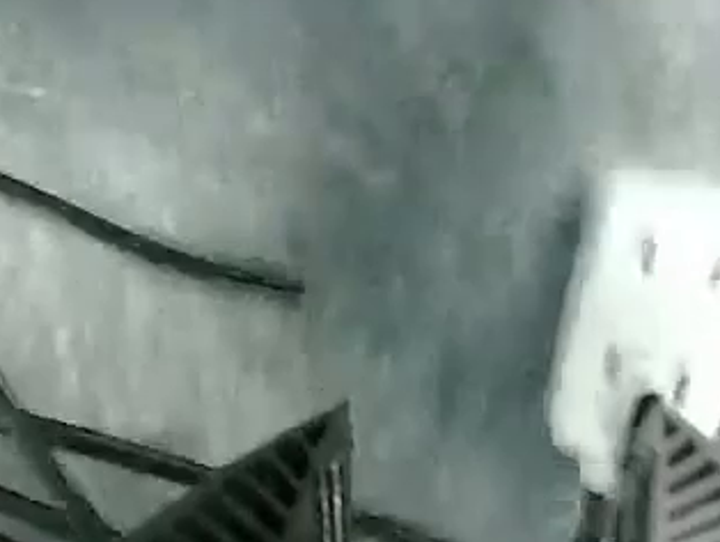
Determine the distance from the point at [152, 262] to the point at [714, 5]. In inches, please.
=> 4.5 in
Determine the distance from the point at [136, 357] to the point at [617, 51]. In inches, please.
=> 4.4 in
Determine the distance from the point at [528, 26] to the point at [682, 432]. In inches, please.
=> 3.7 in
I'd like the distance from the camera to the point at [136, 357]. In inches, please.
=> 8.3 in
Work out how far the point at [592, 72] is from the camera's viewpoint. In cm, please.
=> 18.1 cm
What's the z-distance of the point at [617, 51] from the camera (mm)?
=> 179 mm
